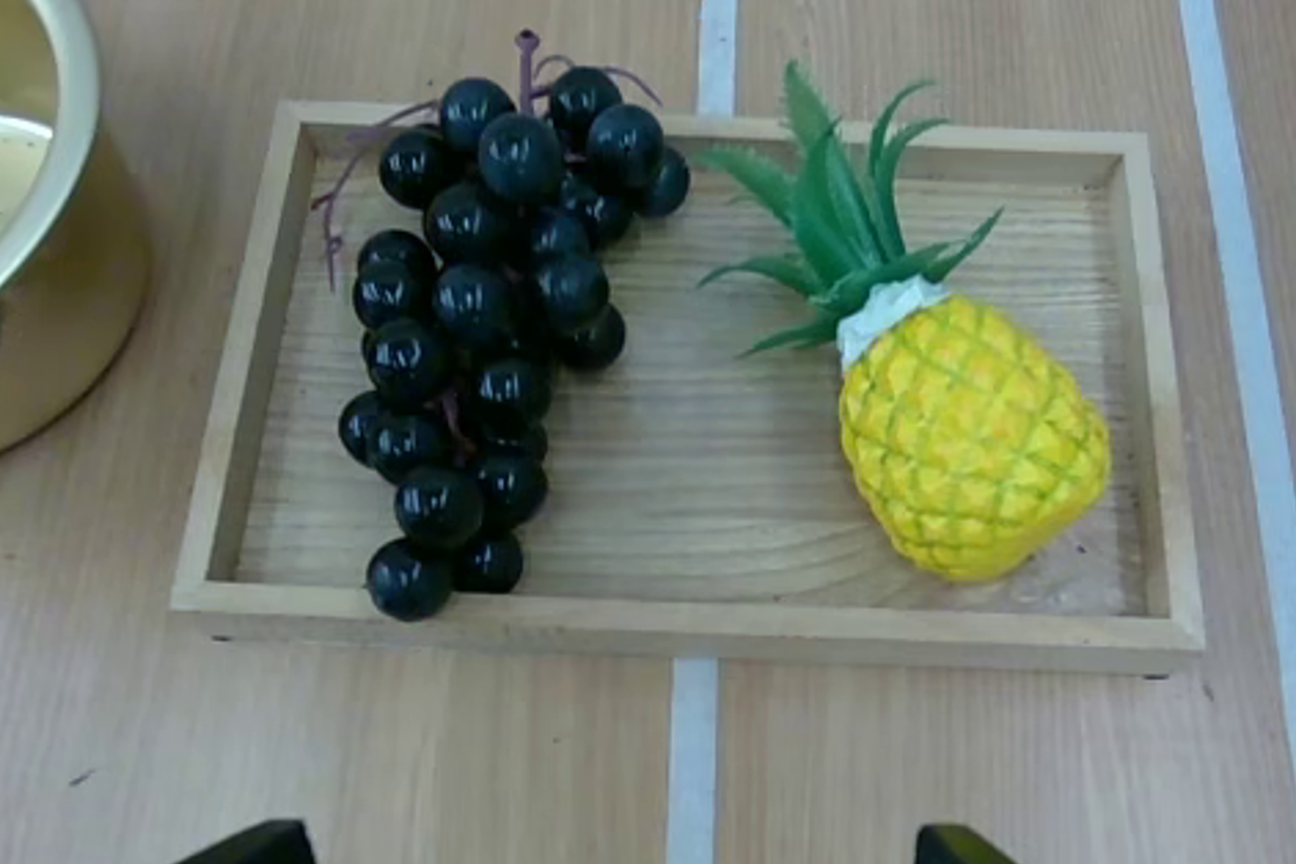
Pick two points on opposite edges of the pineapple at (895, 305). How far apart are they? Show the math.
Physical size ~ 10.8 cm
Edges: (801, 167), (1053, 538)
Size in pixels = sqrt((1053 - 801)**2 + (538 - 167)**2) = 448 px
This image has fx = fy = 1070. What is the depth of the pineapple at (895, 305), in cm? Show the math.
Distance = focal length * physical size / size in pixels = 1070 * 10.8 / 448 = 25.8 cm
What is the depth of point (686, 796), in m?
0.278
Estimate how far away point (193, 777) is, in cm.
27.9
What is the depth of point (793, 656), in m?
0.283
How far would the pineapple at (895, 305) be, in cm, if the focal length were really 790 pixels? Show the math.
Distance = focal length * physical size / size in pixels = 790 * 10.8 / 448 = 19.0 cm
